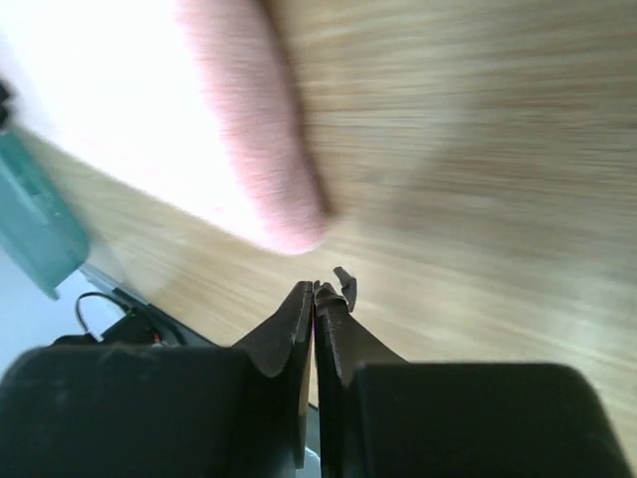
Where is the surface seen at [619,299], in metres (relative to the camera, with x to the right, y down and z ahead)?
(0.086, 0.017, 0.111)

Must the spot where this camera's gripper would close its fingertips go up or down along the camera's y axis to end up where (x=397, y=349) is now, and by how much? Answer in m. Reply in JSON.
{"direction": "down", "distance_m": 0.040}

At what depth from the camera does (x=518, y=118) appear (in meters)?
0.099

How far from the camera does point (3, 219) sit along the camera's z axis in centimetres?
44.2

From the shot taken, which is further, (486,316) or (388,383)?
(486,316)

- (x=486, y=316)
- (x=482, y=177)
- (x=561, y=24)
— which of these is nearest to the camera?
(x=561, y=24)

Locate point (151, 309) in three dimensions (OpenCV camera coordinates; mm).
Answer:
(-239, 100, 552)

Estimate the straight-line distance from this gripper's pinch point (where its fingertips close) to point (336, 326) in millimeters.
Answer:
56

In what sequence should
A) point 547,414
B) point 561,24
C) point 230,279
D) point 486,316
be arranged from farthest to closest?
point 230,279
point 486,316
point 561,24
point 547,414

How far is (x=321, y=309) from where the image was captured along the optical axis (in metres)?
0.108

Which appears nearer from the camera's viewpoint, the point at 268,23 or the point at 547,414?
the point at 547,414

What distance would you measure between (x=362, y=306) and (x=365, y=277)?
2.3 centimetres

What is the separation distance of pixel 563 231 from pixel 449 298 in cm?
5.6

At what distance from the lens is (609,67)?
0.082m

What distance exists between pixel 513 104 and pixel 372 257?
0.292 feet

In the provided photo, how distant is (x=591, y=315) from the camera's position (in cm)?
11.9

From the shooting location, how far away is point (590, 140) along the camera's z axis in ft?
0.302

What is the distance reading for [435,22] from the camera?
98 millimetres

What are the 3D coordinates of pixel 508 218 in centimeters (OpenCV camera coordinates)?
(5.7, -0.6, 11.8)

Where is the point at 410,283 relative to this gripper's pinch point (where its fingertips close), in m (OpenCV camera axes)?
(0.041, 0.001, 0.016)

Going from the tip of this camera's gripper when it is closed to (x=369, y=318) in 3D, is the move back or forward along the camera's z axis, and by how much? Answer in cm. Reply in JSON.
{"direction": "forward", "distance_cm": 5.4}

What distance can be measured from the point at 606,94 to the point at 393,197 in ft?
0.231

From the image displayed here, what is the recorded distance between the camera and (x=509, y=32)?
89 mm

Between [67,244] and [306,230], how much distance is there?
48.8 centimetres

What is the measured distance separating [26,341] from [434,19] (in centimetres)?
91.9

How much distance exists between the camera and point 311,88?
137 mm

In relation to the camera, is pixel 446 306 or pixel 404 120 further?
pixel 446 306
